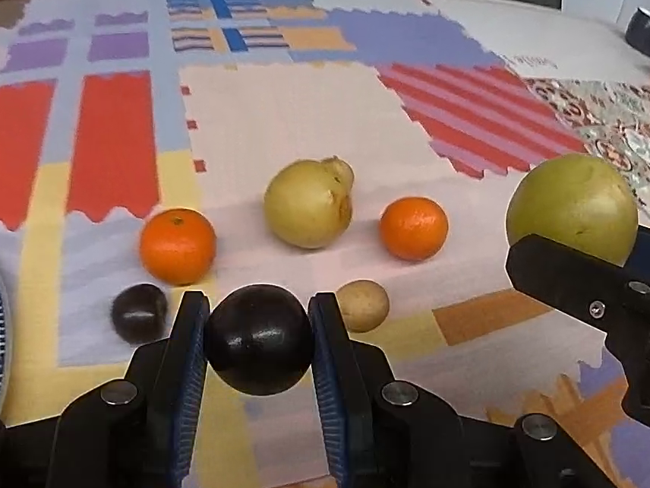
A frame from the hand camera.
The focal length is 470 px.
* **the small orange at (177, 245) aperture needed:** 3.9 centimetres
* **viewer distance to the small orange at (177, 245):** 22.8 centimetres
